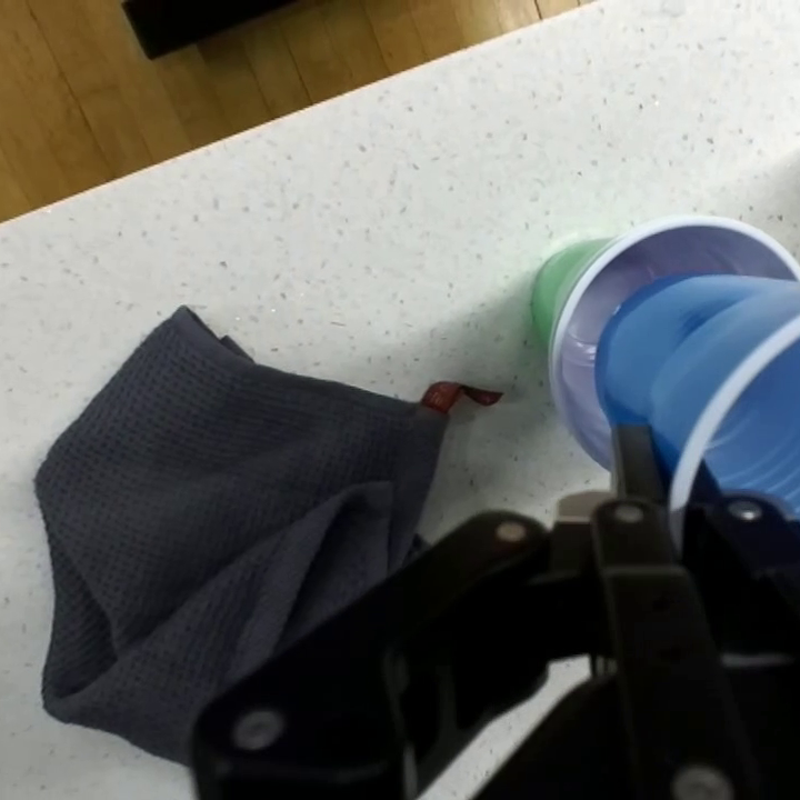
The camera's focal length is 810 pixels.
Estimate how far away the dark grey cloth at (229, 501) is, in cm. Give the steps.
True size ≈ 17.5 cm
Edge pixels: (131, 741), (283, 372)
Size in the image = √((283 − 131)² + (741 − 372)²) = 399 px
Distance from the camera = focal length × true size ÷ size in the image = 810 × 17.5 ÷ 399 = 35.5 cm
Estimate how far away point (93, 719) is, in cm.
35.1
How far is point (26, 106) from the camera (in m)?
1.131
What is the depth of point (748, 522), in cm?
12.5
